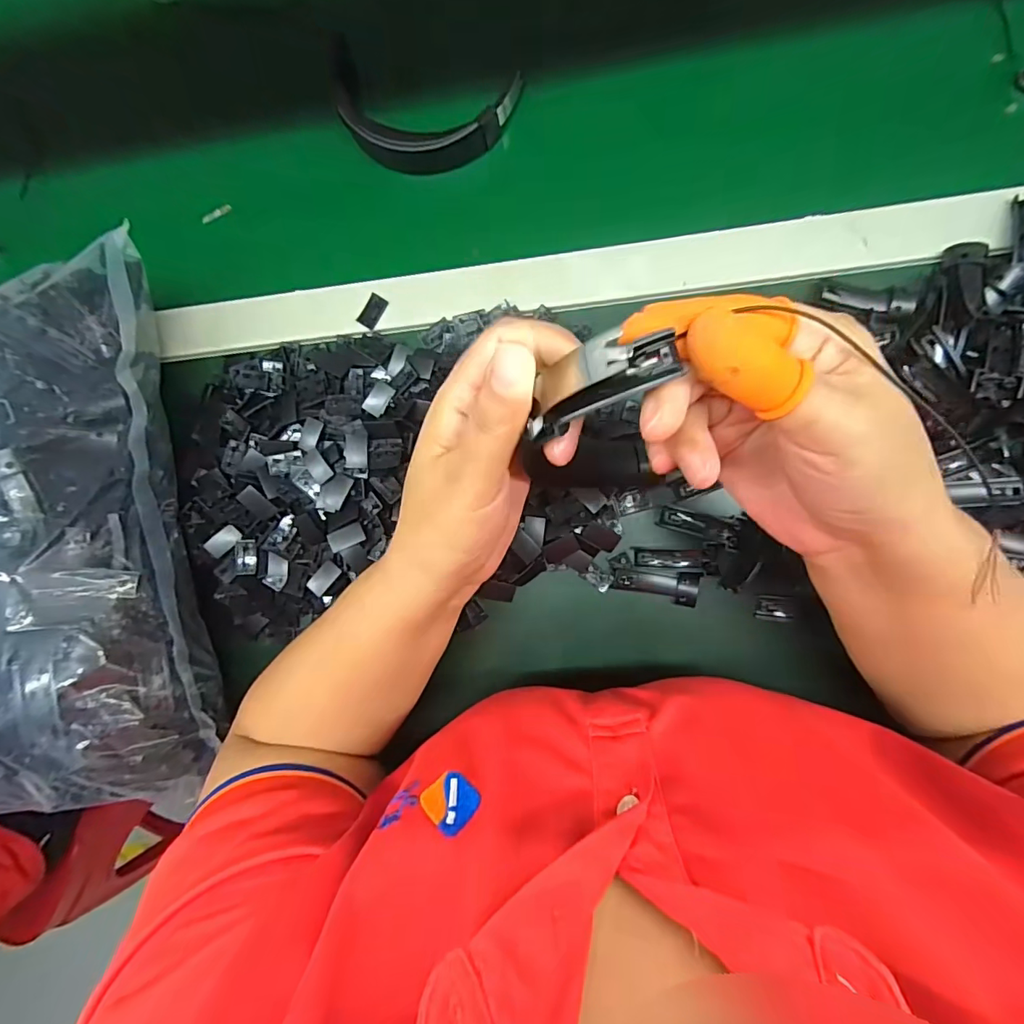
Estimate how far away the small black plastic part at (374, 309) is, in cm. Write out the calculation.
Opposite edges: (382, 296), (363, 328)
True size ≈ 2.9 cm
Size in the image = √((382 - 363)² + (328 - 296)²) = 37 px
Focal length ≈ 490 px
Distance = focal length · true size / size in the image = 490 · 2.9 / 37 = 38.4 cm
